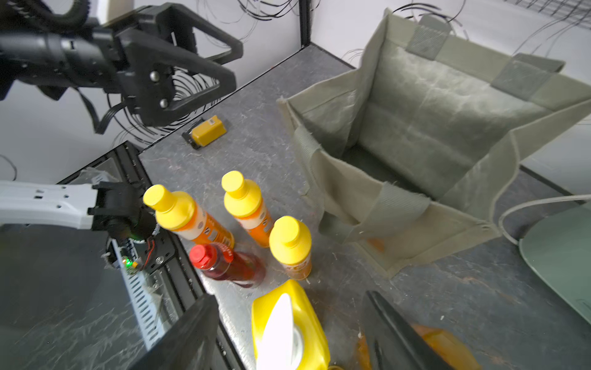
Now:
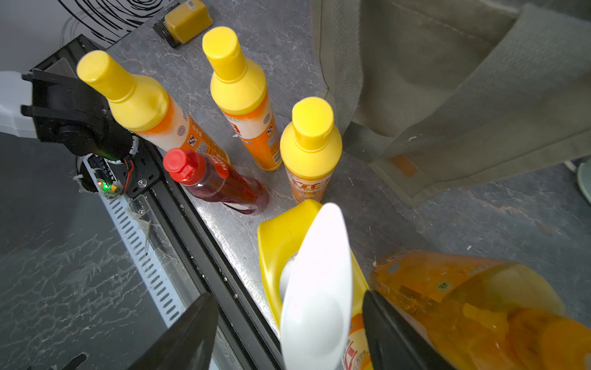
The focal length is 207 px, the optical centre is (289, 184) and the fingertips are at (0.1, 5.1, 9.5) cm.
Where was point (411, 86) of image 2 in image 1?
[361, 195]
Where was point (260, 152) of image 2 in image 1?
[258, 236]
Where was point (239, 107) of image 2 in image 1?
[243, 213]
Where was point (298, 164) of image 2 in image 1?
[281, 255]
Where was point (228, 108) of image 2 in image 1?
[235, 214]
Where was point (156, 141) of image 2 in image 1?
[182, 234]
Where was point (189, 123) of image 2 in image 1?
[206, 218]
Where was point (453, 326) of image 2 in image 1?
out of view
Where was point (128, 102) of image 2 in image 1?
[170, 212]
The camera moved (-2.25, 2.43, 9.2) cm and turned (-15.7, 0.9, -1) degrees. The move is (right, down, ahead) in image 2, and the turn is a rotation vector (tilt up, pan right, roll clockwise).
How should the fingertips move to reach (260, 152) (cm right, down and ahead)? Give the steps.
In image 1: (258, 236)
Lens distortion: small, but non-square pixels can throw off triangulation
Estimated depth ≈ 29.1 cm
Right of the camera ≈ -4.0 cm
Down from the camera ≈ -4.2 cm
From the fingertips = (right, down, depth) − fingertips = (-4.0, -4.2, 29.1) − (0.1, 5.1, 9.5) = (-4.1, -9.3, 19.6) cm
Would the fingertips close on that exact spot? no
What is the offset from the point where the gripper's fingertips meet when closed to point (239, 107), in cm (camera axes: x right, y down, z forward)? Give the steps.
In image 1: (243, 213)
Lens distortion: small, but non-square pixels can throw off triangulation
Estimated depth ≈ 19.2 cm
Right of the camera ≈ -4.6 cm
Down from the camera ≈ -6.6 cm
From the fingertips = (right, down, depth) − fingertips = (-4.6, -6.6, 19.2) − (0.1, 5.1, 9.5) = (-4.7, -11.7, 9.7) cm
Would the fingertips close on that exact spot? no
